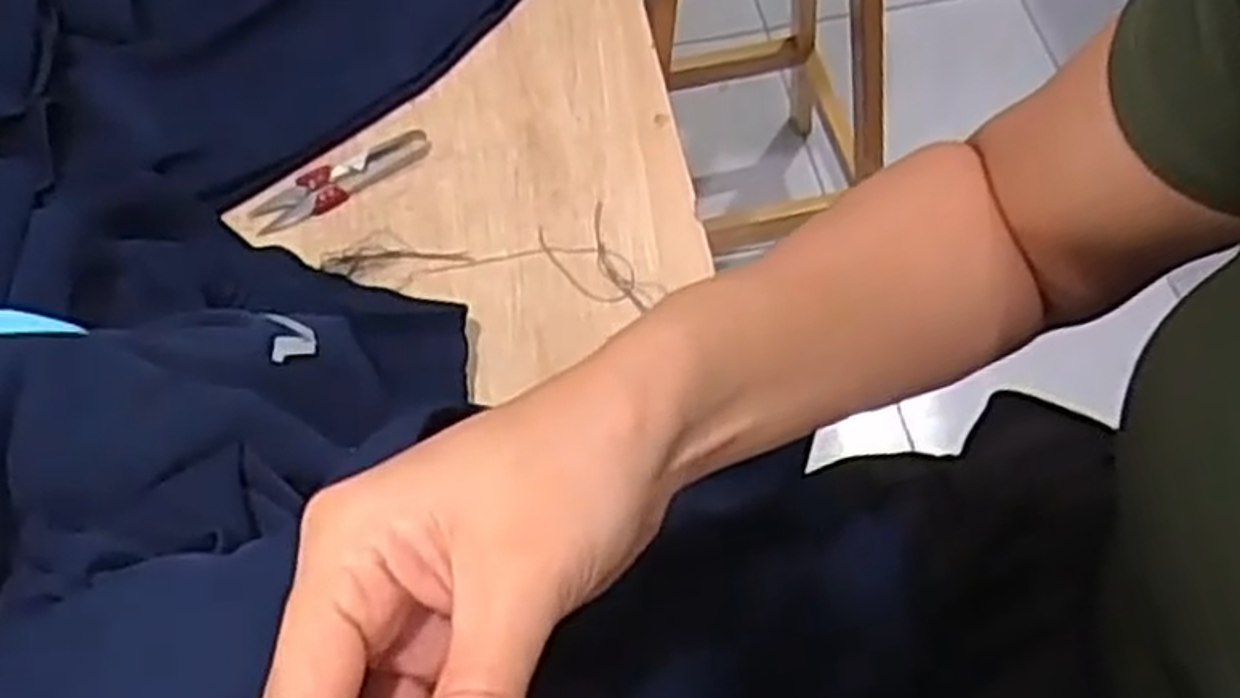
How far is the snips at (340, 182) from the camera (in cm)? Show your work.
Edges: (252, 218), (425, 132)
Actual size ≈ 10.6 cm
Apparent size = √((425 − 252)² + (218 − 132)²) = 193 px
Focal length ≈ 1130 px
Depth = focal length × actual size / apparent size = 1130 × 10.6 / 193 = 62.1 cm
